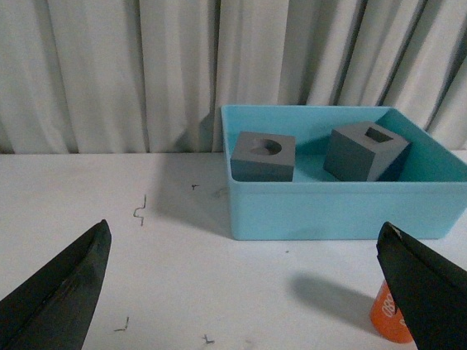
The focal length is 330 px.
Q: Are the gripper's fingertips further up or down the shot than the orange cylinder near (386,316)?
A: Up
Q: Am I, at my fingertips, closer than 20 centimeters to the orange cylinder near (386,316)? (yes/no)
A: No
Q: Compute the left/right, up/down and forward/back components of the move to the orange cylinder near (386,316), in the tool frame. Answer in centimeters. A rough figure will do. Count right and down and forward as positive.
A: [+17, +23, +12]
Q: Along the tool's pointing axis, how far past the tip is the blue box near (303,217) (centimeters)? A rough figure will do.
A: 24
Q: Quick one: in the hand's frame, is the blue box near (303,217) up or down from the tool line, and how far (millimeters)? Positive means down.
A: +205
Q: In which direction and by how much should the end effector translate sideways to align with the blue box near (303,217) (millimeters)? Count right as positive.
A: +113
